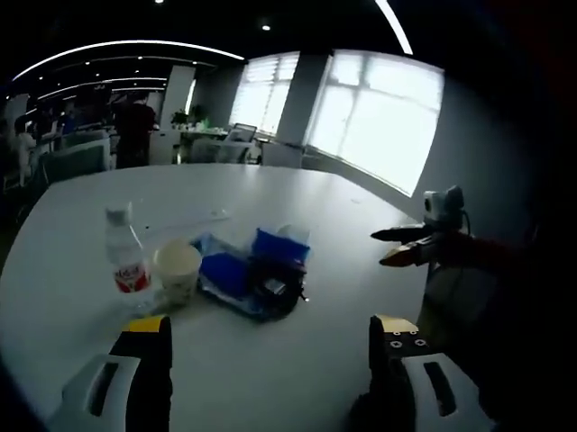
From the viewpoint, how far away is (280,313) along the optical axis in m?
0.32

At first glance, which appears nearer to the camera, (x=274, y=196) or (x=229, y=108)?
(x=274, y=196)

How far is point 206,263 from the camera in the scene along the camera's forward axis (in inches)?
13.98

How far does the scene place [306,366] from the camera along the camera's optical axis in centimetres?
23.8

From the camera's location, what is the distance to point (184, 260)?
0.26m

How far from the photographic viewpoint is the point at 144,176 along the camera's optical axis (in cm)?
65.7

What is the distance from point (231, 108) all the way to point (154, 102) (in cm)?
216.4

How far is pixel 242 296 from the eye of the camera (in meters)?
0.32

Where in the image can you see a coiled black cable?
(274,291)

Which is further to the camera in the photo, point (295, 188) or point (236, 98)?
point (236, 98)

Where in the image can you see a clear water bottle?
[124, 262]

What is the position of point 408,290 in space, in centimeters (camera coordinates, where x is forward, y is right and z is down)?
(44.6, 37.6, 18.2)

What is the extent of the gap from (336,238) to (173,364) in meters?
0.54

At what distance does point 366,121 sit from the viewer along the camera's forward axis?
188.8cm

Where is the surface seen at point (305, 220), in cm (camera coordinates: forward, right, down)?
(63.2, 8.2, -2.4)

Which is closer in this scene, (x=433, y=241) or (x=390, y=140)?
(x=433, y=241)

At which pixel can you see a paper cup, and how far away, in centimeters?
(177, 270), 24.0 centimeters

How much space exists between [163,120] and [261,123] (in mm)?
2670

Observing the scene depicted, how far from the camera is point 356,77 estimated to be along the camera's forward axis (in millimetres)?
1754

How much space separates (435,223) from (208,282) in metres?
0.43
